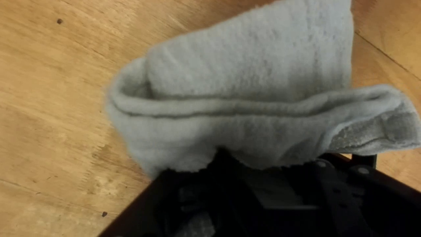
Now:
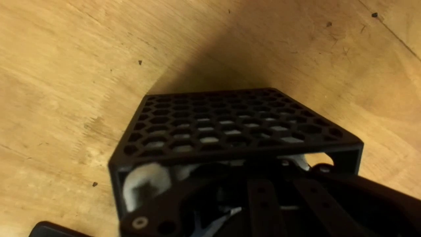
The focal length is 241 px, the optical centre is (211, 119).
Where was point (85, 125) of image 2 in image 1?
[93, 154]
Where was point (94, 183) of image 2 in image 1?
[104, 213]
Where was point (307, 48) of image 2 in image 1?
hidden
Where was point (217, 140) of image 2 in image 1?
moved
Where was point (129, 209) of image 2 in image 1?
moved
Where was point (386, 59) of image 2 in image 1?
[368, 66]
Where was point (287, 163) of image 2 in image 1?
on the gripper
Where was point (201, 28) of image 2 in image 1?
hidden
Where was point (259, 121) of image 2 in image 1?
moved
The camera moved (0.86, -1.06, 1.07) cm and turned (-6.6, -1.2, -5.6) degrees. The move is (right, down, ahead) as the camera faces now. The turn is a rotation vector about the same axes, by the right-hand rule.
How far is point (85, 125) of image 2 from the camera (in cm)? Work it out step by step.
Same point in image 1: (93, 154)
Lens distortion: small
With the camera's turn undone = (93, 154) rotated by (6.6, 1.2, 5.6) degrees = (99, 115)
Disparity in x = 99 - 85 = 14 px
Pixels from centre = 99 - 211 = -112 px
Depth = (focal length · move right - pixels from centre · move ahead) / disparity = (241 · 0.86 - (-112) · 1.07) / 14 = (207.26 - (-119.84)) / 14 = 327.1 / 14 = 23.4 cm
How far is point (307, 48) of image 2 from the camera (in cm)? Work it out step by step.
Same point in image 1: hidden, so can't triangulate
Depth ≈ 24.3 cm
